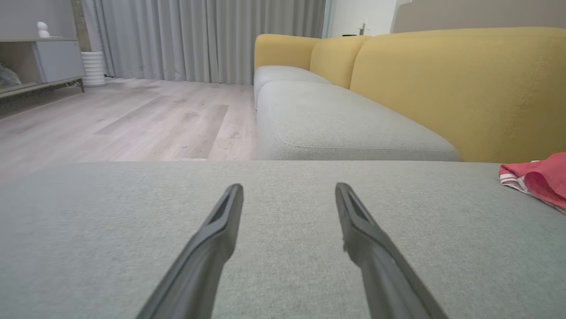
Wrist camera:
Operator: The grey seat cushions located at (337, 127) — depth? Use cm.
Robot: 65.4 centimetres
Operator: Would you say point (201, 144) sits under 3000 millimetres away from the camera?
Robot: yep
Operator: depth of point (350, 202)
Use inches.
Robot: 3.5 inches
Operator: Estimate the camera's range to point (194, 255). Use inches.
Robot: 2.6 inches
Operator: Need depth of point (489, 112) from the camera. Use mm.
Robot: 621 millimetres
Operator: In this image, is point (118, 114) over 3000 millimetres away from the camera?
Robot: nope
